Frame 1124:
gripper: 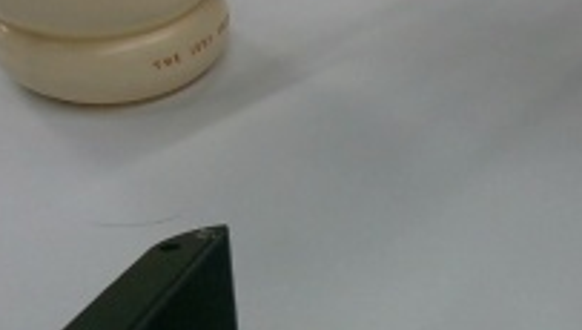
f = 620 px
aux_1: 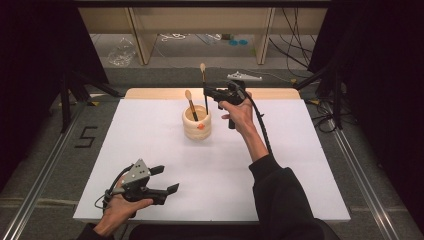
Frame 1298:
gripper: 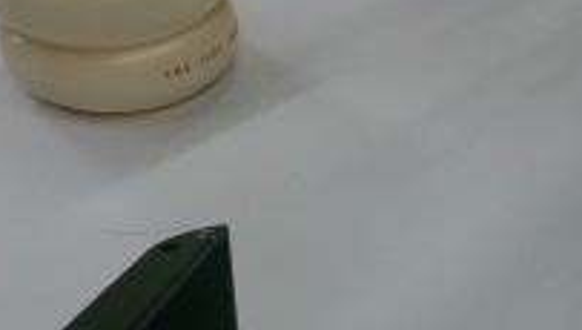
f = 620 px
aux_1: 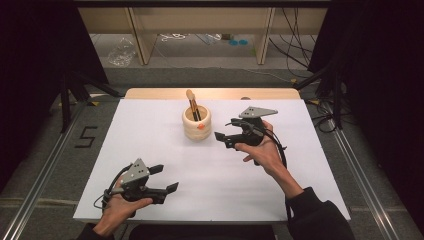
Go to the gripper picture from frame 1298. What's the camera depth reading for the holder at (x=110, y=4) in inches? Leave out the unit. 10.0
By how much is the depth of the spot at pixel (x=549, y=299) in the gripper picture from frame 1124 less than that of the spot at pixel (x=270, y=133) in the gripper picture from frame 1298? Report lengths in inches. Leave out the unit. 3.2
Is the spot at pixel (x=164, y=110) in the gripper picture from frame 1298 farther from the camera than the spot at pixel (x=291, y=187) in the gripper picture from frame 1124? Yes.
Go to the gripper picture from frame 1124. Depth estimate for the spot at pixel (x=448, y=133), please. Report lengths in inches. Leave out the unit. 10.6
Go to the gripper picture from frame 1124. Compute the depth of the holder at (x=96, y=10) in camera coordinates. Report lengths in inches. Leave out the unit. 9.9
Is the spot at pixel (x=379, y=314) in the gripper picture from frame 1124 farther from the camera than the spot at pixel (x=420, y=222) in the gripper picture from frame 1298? No.
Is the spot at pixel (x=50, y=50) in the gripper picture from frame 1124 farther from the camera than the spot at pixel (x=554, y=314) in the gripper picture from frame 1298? Yes.
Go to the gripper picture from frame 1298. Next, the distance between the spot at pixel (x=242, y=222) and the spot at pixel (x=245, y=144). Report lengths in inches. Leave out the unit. 1.8
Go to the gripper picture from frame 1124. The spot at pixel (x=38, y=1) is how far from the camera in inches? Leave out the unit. 9.9
